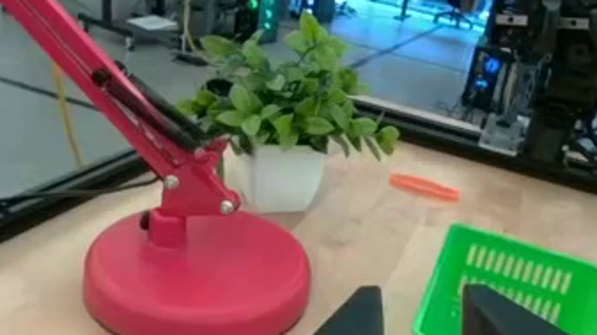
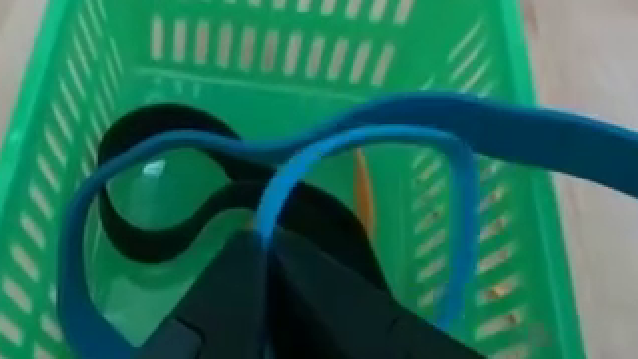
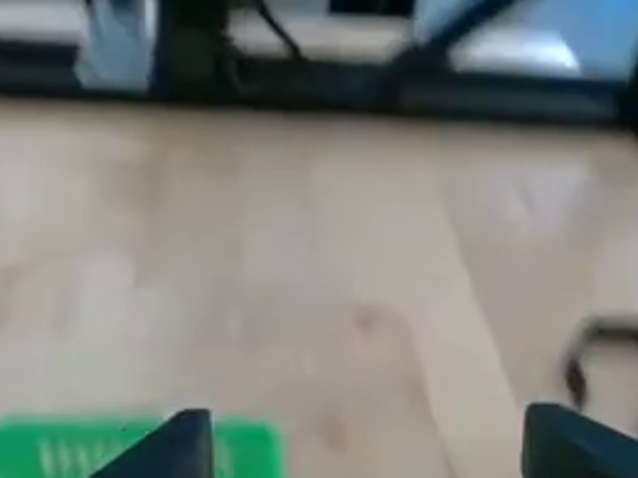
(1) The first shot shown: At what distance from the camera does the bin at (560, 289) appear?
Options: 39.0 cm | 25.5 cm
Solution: 39.0 cm
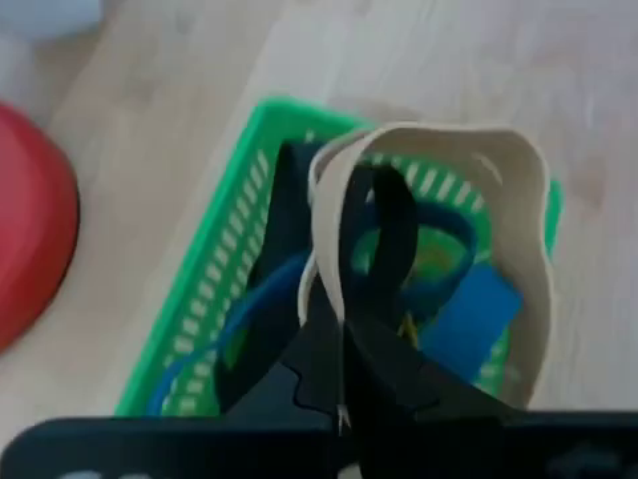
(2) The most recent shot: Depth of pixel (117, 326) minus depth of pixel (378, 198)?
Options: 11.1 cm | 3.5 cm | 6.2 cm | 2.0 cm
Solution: 3.5 cm
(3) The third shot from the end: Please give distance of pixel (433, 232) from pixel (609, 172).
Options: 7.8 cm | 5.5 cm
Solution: 5.5 cm
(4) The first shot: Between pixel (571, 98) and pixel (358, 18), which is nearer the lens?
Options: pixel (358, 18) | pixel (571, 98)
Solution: pixel (571, 98)
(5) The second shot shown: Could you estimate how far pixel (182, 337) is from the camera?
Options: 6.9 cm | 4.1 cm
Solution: 6.9 cm
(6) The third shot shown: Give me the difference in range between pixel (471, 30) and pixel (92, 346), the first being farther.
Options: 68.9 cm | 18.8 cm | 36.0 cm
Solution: 18.8 cm
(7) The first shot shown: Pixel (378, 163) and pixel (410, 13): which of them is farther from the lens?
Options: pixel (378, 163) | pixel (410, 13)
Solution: pixel (410, 13)
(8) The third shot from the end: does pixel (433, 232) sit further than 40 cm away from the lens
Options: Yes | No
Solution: No
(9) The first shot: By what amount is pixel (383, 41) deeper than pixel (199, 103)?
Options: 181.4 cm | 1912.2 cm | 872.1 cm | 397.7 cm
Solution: 397.7 cm
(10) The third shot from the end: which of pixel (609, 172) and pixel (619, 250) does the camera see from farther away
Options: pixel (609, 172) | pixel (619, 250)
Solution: pixel (619, 250)
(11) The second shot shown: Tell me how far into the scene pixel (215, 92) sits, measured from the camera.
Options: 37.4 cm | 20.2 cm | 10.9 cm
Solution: 20.2 cm
